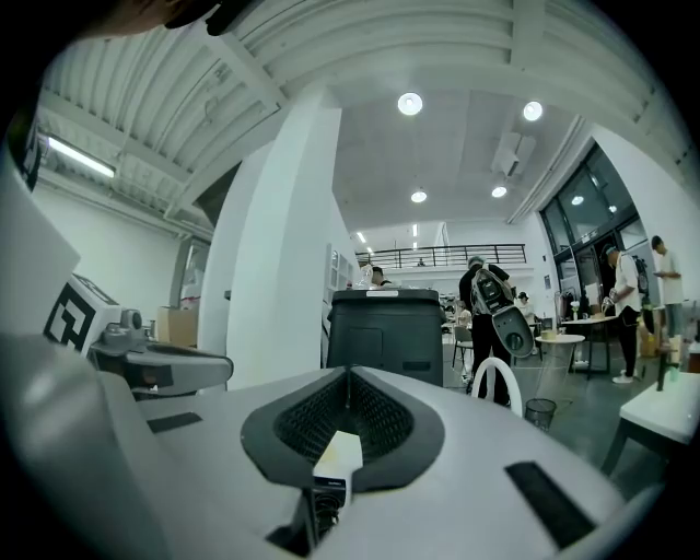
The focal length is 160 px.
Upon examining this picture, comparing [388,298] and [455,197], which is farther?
[455,197]

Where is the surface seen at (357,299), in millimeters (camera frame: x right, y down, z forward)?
(29, 65, 700)

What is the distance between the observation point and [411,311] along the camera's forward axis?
2.205 feet

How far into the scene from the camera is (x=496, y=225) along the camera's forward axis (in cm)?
504.0

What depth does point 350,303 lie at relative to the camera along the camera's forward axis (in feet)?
2.455

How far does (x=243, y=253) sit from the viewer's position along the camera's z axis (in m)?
0.472

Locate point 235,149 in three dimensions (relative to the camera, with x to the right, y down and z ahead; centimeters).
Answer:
(-106.6, -125.7, 109.4)

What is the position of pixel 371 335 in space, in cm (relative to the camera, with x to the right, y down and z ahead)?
(9.1, 22.2, 69.3)

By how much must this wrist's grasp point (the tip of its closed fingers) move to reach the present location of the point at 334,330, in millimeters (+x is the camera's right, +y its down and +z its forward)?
(-70, 169, 656)

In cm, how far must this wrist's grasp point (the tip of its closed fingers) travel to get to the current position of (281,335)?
35.4

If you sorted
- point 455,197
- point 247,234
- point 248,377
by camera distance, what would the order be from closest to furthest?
point 248,377 → point 247,234 → point 455,197

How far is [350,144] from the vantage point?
3.744 m

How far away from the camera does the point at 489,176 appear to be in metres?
3.800

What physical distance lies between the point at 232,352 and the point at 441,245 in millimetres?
7503

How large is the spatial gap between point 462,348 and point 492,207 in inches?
230.13

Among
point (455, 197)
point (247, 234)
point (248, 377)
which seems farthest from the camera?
point (455, 197)

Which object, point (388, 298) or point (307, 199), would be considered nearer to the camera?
point (307, 199)

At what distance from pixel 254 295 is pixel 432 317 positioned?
672 millimetres

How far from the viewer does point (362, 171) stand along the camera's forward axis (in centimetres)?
453.5

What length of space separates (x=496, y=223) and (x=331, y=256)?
6921mm

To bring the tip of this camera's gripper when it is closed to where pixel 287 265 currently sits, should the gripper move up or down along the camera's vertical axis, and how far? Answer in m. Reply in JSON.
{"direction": "up", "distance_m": 0.105}

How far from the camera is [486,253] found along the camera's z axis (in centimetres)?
508.4

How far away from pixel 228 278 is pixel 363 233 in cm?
645.0

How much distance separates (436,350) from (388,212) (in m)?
6.421

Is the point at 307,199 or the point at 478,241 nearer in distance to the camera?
the point at 307,199

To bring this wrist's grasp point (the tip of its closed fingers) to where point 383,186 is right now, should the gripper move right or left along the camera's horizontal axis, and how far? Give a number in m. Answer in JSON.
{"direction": "right", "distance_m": 1.119}

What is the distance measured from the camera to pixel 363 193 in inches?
209.90
